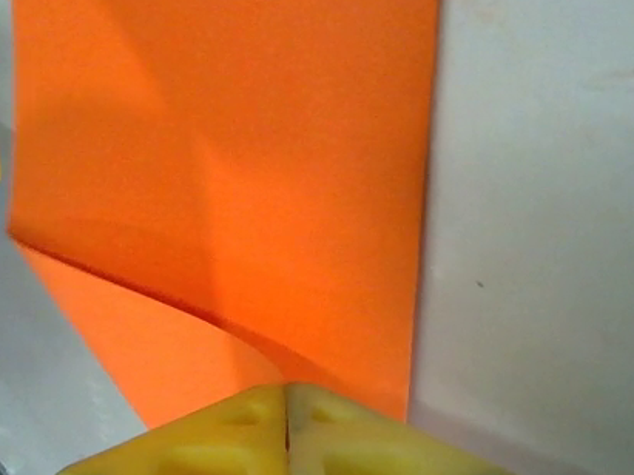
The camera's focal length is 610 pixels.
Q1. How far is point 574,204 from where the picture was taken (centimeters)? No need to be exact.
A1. 8 centimeters

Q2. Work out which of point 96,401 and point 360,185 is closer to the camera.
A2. point 360,185

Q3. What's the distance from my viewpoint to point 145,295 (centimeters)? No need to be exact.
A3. 14 centimeters

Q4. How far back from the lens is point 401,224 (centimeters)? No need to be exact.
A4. 10 centimeters

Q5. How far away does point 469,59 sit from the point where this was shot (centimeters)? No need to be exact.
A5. 9 centimeters

